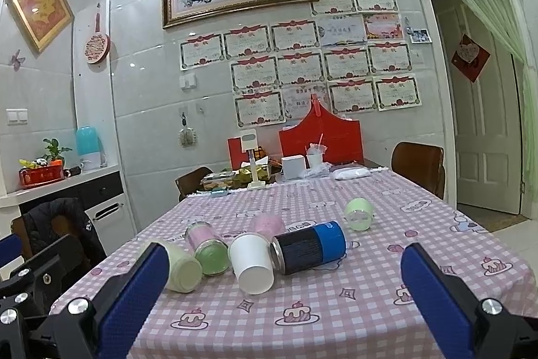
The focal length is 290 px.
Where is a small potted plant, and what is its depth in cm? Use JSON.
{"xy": [53, 156], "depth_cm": 130.6}
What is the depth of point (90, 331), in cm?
5.9
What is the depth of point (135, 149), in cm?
169.9
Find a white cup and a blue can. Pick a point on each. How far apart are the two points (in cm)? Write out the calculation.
White cup: at (247, 252), depth ≈ 42.4 cm
Blue can: at (302, 250), depth ≈ 43.6 cm
Difference across the image ≈ 8.4 cm
Depth difference = 43.6 − 42.4 = 1.2 cm
Total distance = √(difference across the image² + depth difference²) = √(8.4² + 1.2²) = 8.5 cm
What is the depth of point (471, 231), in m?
0.454
